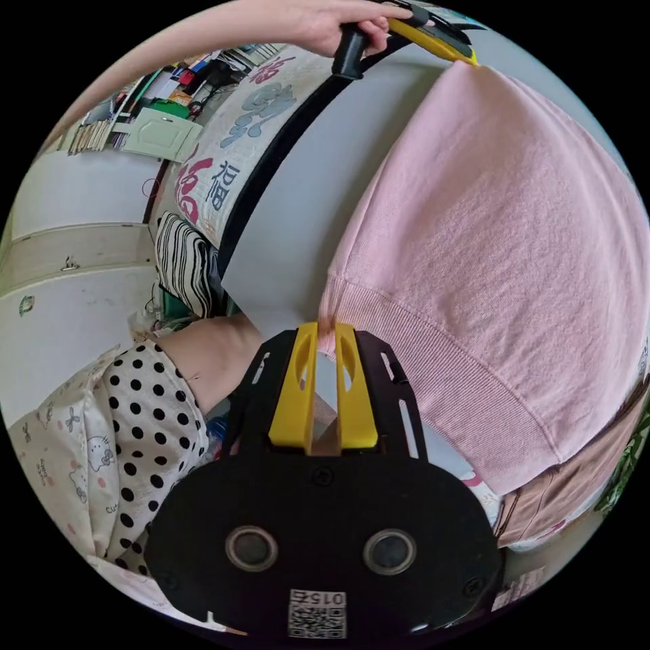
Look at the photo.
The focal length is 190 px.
For this photo, is the point at (351, 407) or the point at (452, 296) closer to the camera?
a. the point at (351, 407) b. the point at (452, 296)

a. the point at (351, 407)

Tell me how far into the scene the point at (417, 307) sits, measured from the camera.
a. 4.4 inches b. 2.7 inches

a. 4.4 inches

Tell me the distance between the camera and the point at (428, 235).
a. 5.6 inches b. 3.8 inches

b. 3.8 inches

How far back from the lens is the point at (425, 227)?
a. 2.3 inches b. 3.7 inches

b. 3.7 inches

Is the point at (368, 179) more distant from the camera than 2 inches?
a. Yes b. No

a. Yes

does the point at (439, 365) sit further than 2.5 inches away from the lens
a. No b. Yes

b. Yes

